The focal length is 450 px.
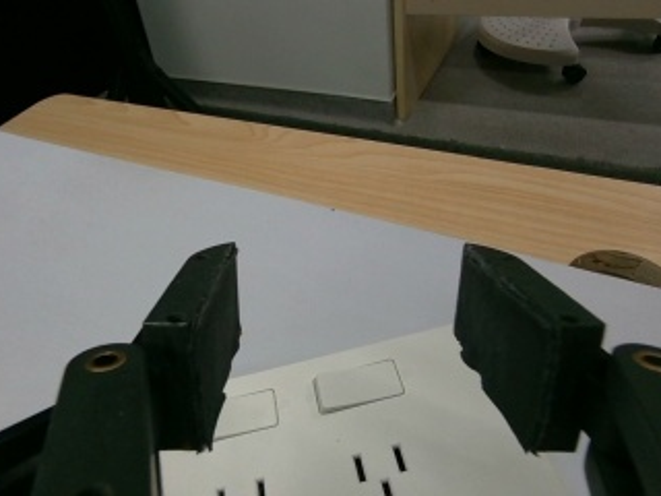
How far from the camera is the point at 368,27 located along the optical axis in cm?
123.6

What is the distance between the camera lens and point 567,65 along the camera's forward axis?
1.426 metres

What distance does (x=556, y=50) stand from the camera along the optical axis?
1395 millimetres

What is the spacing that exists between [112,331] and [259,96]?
1452 mm

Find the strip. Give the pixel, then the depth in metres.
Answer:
(358, 435), 0.145 metres

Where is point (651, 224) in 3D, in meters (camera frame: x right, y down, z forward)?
(0.172, -0.013, 0.248)

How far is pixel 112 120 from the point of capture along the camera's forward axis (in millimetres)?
416

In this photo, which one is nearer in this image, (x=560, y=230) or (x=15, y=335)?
(x=15, y=335)

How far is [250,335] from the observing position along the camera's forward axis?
20.5 centimetres

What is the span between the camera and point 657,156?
1.162m

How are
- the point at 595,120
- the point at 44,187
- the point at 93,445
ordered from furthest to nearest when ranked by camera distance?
the point at 595,120 → the point at 44,187 → the point at 93,445

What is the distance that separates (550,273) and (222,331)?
173 millimetres

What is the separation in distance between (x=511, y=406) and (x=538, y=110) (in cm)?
147.4

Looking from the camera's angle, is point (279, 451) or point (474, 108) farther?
point (474, 108)

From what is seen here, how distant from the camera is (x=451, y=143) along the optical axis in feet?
4.299

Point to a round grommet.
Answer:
(626,271)

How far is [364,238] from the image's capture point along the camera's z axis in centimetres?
23.9

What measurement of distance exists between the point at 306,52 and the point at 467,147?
562 mm

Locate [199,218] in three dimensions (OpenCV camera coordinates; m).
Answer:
(-0.080, -0.018, 0.268)
